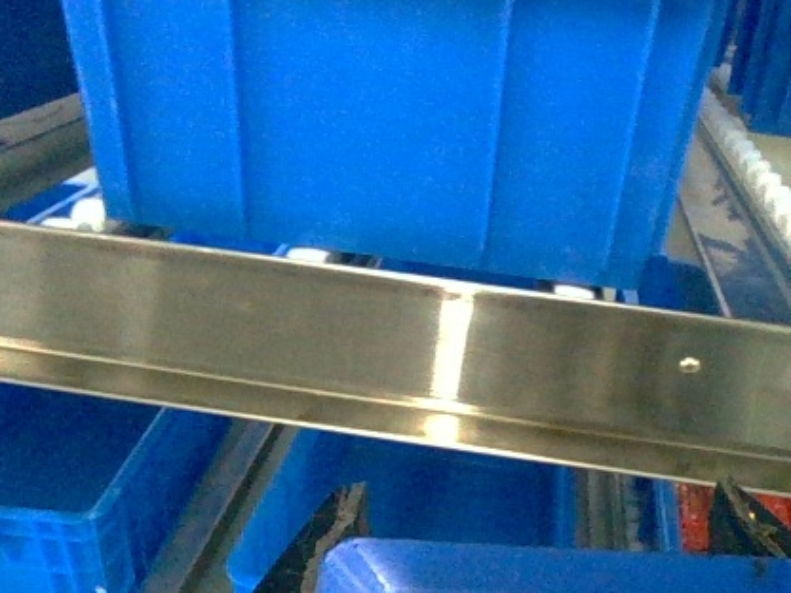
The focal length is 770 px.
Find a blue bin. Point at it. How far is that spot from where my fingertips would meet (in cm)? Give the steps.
Where the fingertips would meet: at (535, 523), depth ≈ 10.0 cm
Blue bin: at (430, 88), depth ≈ 36.5 cm
Forward = object depth - fingertip depth = 36.5 - 10.0 = 26.5 cm
Right of the fingertips ≈ -2.7 cm
Down from the fingertips ≈ -14.8 cm
Straight-line distance = √(forward² + right² + down²) = √(26.5² + (-2.7)² + (-14.8)²) = 30.5 cm
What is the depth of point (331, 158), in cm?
39.0
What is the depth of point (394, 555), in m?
0.066
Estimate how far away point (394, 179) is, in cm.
39.2
